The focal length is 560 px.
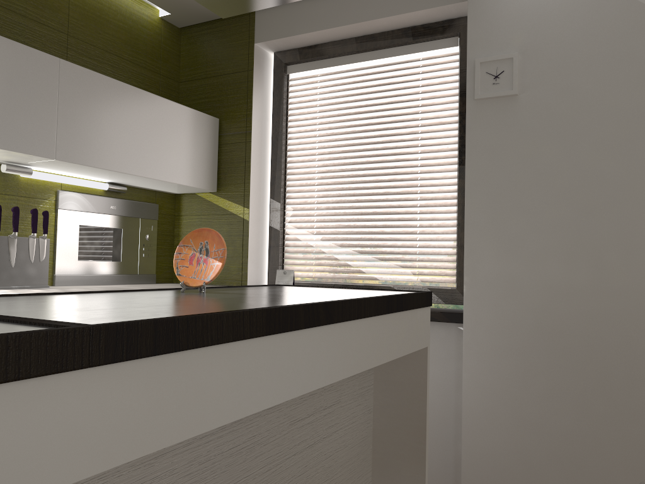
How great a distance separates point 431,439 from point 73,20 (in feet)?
8.84

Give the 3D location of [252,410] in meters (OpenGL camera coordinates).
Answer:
(-0.13, -0.31, -1.04)

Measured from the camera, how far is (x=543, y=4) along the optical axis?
237 cm

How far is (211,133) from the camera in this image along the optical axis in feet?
10.6

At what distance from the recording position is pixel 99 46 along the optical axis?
294cm

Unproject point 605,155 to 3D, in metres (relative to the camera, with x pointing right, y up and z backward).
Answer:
(1.13, 0.35, -2.23)

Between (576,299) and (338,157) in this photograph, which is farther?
(338,157)

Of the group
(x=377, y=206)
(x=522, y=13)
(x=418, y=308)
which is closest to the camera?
(x=418, y=308)

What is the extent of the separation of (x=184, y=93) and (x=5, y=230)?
1.40 metres

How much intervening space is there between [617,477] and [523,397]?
1.42ft

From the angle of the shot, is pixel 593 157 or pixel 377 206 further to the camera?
pixel 377 206

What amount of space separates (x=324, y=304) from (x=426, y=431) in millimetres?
946

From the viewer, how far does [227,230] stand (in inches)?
127

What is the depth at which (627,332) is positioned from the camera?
2.16 metres

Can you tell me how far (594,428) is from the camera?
2.20 meters

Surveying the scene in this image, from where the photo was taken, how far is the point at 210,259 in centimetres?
165

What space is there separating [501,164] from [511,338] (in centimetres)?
74

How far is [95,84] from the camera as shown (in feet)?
8.24

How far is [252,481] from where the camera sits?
1392 millimetres

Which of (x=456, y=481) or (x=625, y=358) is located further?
(x=456, y=481)

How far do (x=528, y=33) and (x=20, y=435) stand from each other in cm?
241

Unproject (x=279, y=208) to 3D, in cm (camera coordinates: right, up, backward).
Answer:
(-25, 20, -326)

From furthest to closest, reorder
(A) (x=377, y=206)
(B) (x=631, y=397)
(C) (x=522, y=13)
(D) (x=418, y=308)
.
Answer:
(A) (x=377, y=206) → (C) (x=522, y=13) → (B) (x=631, y=397) → (D) (x=418, y=308)
